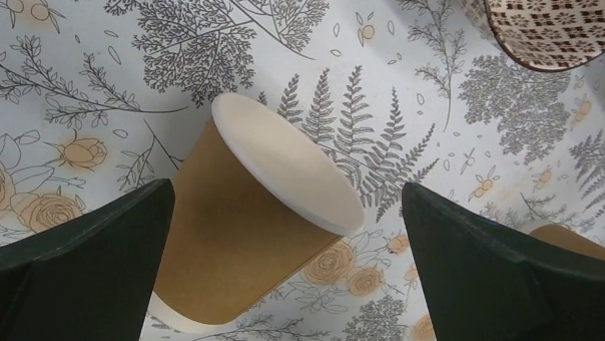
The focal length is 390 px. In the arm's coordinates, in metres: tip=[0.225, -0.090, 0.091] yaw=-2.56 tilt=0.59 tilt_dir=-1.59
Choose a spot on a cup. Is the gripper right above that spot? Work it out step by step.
Cup: pixel (262, 200)
Going straight down, the gripper lands at: (286, 191)
Gap right in the image ≈ -0.009 m
Gap up in the image ≈ 0.000 m
Image right, in the arm's axes = (cos(yaw), sin(yaw)) = (cos(-2.56), sin(-2.56)) = (-0.836, -0.549)
Image up, in the arm's axes = (-sin(yaw), cos(yaw)) = (0.549, -0.836)
Move = gap right * image right + gap up * image up = -0.009 * (-0.836, -0.549) + 0.000 * (0.549, -0.836) = (0.008, 0.005) m
Target = tip + move = (0.225, -0.090) + (0.008, 0.005) = (0.233, -0.085) m
Distance to move = sqrt(0.008^2 + 0.005^2) = 0.009 m
Lined up (within 0.02 m)? 0.009 < 0.02, so yes
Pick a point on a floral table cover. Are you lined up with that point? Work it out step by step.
Floral table cover: pixel (127, 10)
Going straight down, the gripper lands at: (286, 191)
Gap right in the image ≈ -0.048 m
Gap up in the image ≈ 0.062 m
Image right, in the arm's axes = (cos(yaw), sin(yaw)) = (cos(-2.56), sin(-2.56)) = (-0.836, -0.549)
Image up, in the arm's axes = (-sin(yaw), cos(yaw)) = (0.549, -0.836)
Move = gap right * image right + gap up * image up = -0.048 * (-0.836, -0.549) + 0.062 * (0.549, -0.836) = (0.074, -0.025) m
Target = tip + move = (0.225, -0.090) + (0.074, -0.025) = (0.299, -0.115) m
Distance to move = sqrt(0.074^2 + (-0.025)^2) = 0.078 m
Lined up (within 0.02 m)? 0.078 >= 0.02, so no
